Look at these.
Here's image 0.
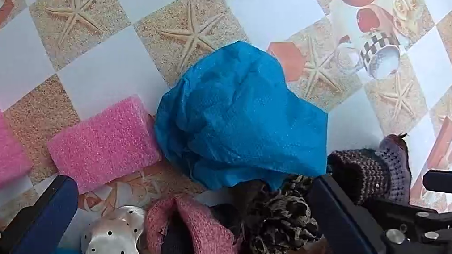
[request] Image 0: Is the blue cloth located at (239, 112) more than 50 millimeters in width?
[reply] Yep
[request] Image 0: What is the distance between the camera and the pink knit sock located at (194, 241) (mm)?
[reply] 125
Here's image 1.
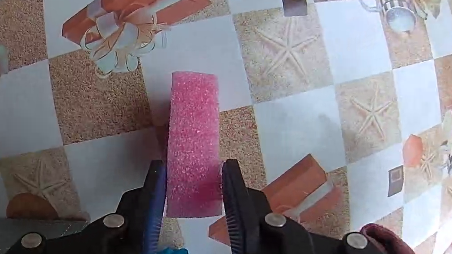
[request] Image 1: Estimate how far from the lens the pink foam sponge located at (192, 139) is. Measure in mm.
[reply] 131
